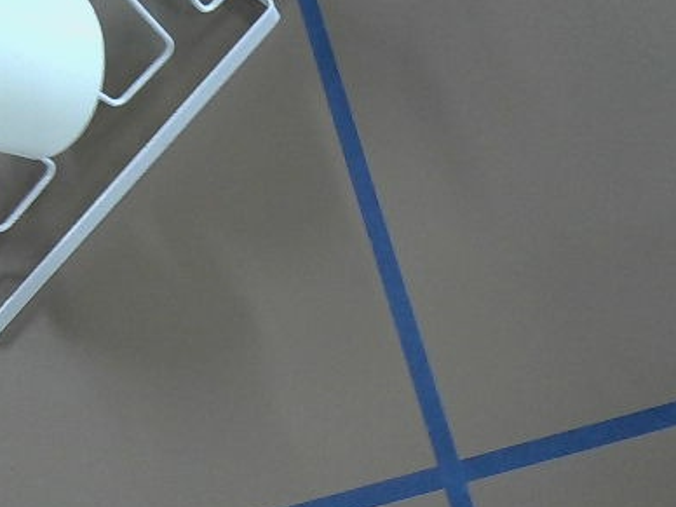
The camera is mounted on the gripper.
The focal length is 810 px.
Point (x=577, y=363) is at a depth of 360 millimeters.
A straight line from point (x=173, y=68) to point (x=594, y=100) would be 210 millimeters long.
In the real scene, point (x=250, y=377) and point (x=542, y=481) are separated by 140 millimeters, point to point.
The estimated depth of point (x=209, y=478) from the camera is 379 millimeters.
